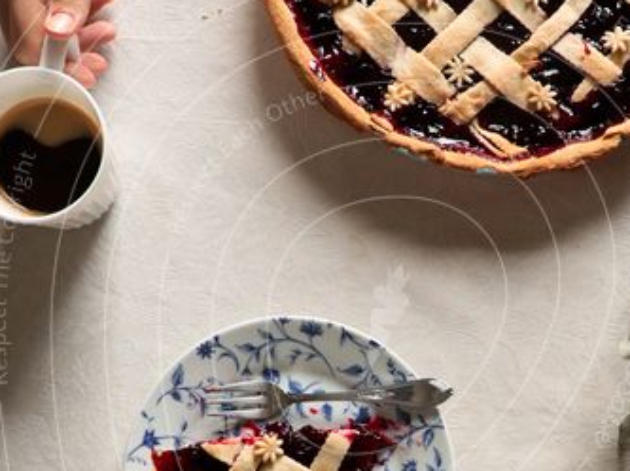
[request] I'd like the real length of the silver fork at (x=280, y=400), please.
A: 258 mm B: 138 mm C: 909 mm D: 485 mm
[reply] B
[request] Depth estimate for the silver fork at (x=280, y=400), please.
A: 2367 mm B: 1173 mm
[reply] B
